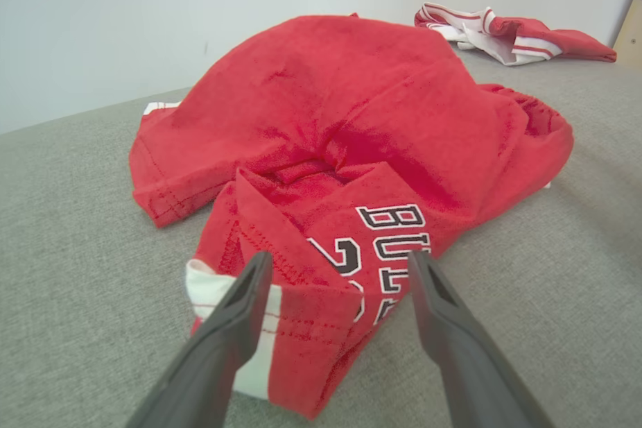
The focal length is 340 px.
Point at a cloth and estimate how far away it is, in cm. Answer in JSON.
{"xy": [516, 39], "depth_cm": 35.3}
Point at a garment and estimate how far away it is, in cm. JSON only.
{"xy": [356, 154], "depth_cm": 17.4}
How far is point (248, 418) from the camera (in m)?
0.125
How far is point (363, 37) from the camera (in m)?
0.175
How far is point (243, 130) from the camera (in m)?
0.188
